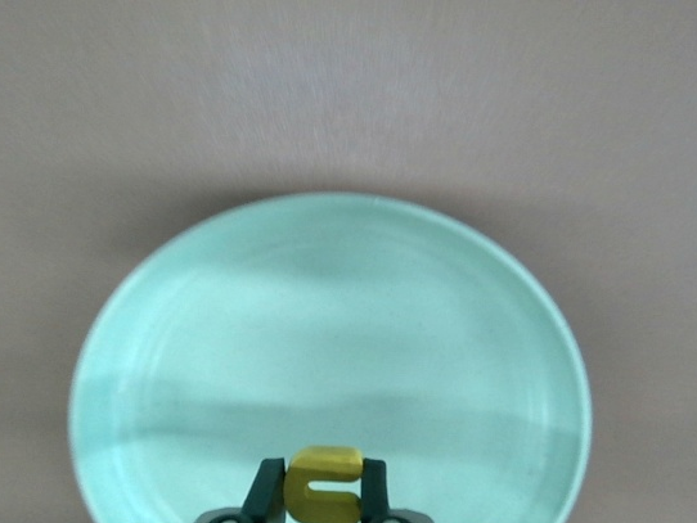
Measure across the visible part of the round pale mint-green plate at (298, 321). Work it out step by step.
Real span ≈ 18.4 cm
Opposite edges: (80, 359), (586, 381)
Span in pixels = √((586 − 80)² + (381 − 359)²) = 506 px
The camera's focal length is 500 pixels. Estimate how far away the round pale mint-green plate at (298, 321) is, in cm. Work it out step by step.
Depth = focal length × real span ÷ span in pixels = 500 × 18.4 ÷ 506 = 18.2 cm
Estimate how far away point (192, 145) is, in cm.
18.2
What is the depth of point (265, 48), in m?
0.17
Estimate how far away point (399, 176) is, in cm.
18.7
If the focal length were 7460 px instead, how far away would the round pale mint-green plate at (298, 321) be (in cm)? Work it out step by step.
Depth = focal length × real span ÷ span in pixels = 7460 × 18.4 ÷ 506 = 271.3 cm
